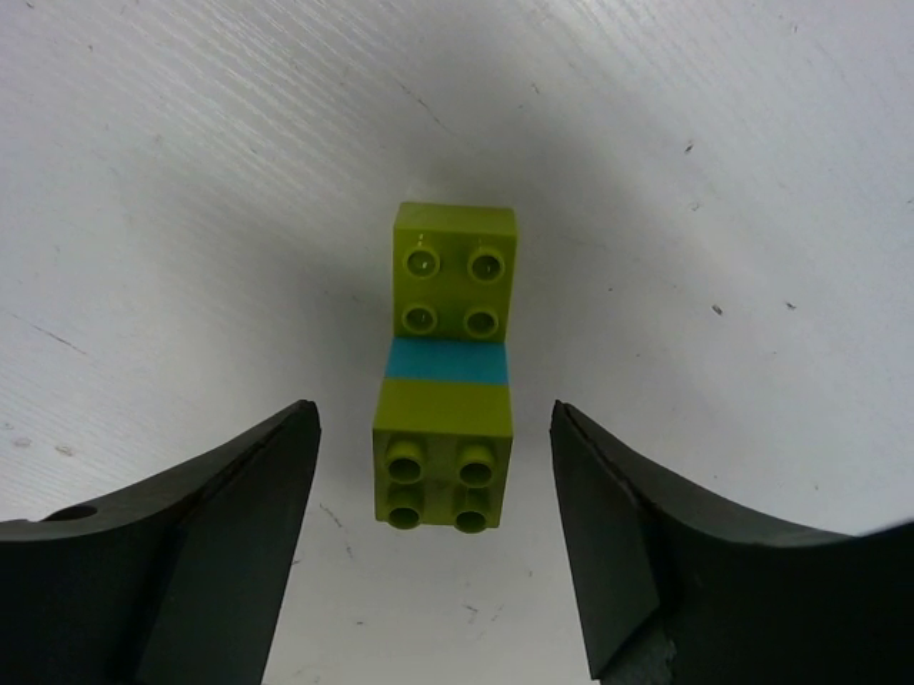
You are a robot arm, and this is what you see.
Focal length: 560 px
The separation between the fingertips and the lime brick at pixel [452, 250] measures 43 millimeters.
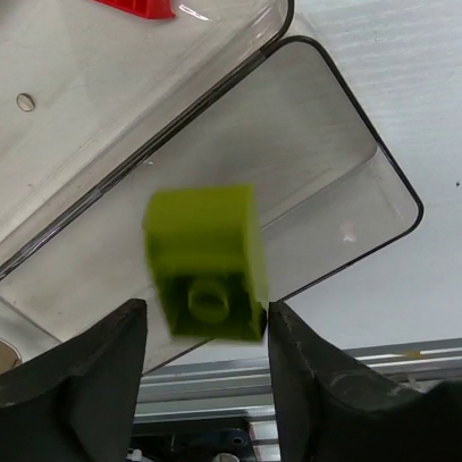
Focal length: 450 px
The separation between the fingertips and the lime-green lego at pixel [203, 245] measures 24 millimeters.
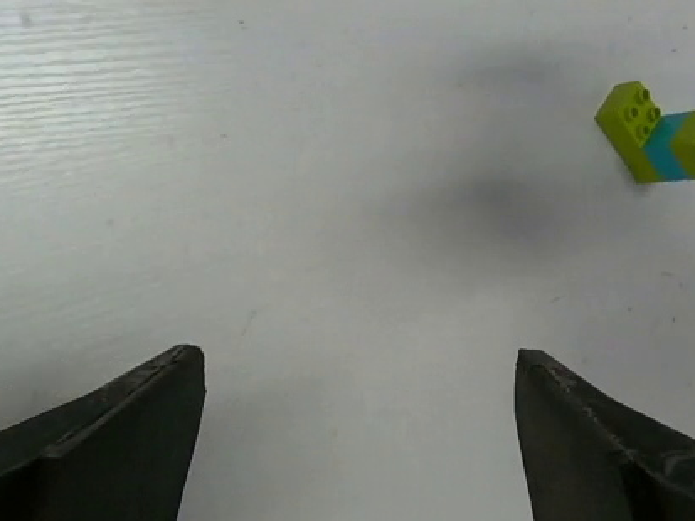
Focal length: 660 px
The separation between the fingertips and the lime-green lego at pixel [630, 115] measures 342 millimeters.
